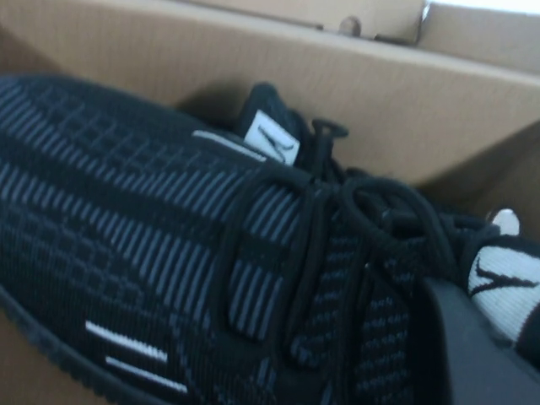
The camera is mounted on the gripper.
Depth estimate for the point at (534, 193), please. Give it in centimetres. 30.3 centimetres.
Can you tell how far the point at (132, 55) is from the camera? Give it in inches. 10.0 inches.
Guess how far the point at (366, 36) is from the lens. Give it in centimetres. 45.5 centimetres.
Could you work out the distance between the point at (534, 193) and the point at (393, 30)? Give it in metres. 0.221 metres.
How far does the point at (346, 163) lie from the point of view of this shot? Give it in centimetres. 31.7 centimetres.
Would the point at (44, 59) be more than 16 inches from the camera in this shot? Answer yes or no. No.
